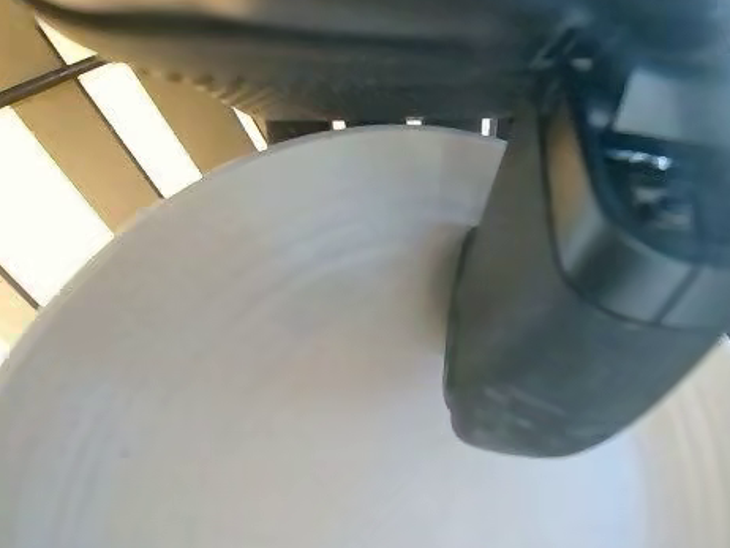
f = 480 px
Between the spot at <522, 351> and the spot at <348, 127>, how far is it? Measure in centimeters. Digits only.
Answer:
4.8
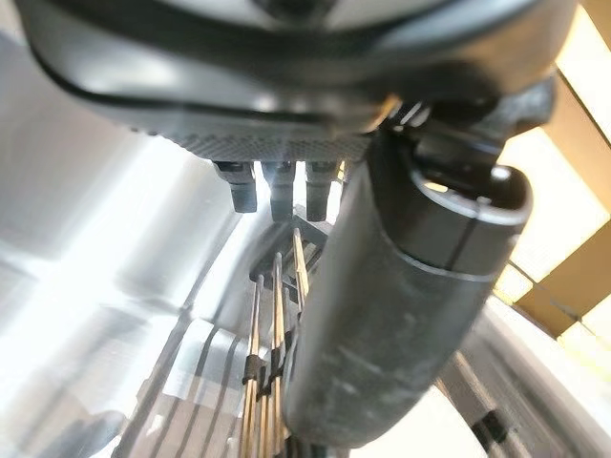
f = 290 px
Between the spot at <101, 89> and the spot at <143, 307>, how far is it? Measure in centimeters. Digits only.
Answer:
33.7
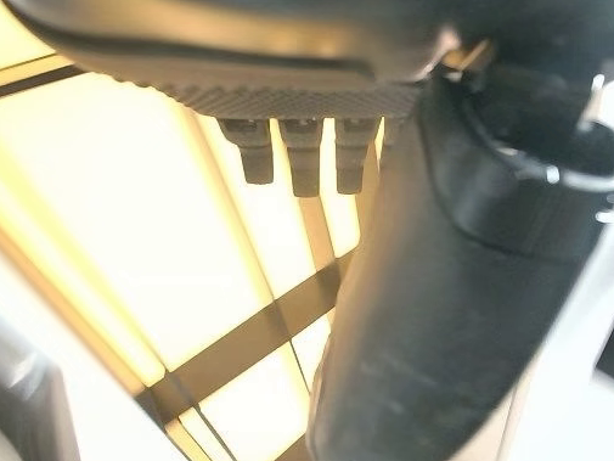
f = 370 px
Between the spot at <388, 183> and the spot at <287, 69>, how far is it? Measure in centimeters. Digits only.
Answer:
2.3
